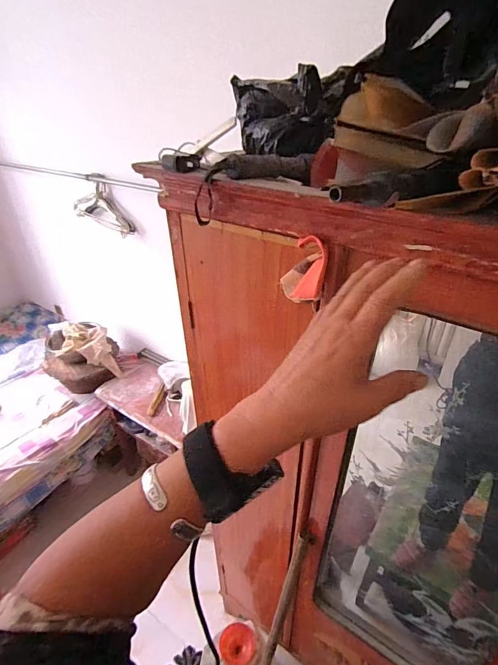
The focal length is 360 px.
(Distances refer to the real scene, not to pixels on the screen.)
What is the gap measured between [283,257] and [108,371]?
169.3 cm

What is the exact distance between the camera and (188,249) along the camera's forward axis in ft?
2.356

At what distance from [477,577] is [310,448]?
39.40 inches

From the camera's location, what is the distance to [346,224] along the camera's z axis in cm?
48.7

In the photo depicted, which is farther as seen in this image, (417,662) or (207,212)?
(417,662)

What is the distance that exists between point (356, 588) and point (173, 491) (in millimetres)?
1901

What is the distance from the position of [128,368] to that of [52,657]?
1926 mm

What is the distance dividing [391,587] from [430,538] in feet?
1.200

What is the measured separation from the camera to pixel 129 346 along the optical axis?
2.450 metres

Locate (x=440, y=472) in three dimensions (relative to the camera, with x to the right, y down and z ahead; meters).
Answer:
(0.738, 0.540, 1.322)

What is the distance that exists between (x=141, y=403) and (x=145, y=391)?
0.114 meters

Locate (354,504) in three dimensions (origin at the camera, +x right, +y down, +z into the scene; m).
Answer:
(0.553, 0.905, 1.818)

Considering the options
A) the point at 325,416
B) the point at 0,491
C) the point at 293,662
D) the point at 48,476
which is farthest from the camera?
the point at 48,476

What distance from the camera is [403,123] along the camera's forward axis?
40.8 centimetres

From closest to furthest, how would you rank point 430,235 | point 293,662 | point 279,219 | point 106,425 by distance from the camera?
1. point 430,235
2. point 279,219
3. point 293,662
4. point 106,425

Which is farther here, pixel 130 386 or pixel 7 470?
pixel 130 386

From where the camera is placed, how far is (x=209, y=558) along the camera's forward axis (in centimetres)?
166.9

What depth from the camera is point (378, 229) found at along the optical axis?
1.533 ft

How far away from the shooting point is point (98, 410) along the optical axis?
1.969 metres

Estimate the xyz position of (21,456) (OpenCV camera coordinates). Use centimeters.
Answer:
(-106.7, 58.6, 174.8)

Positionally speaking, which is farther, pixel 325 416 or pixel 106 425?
pixel 106 425

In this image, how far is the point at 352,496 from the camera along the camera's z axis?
1814 mm

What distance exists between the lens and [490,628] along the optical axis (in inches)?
28.71
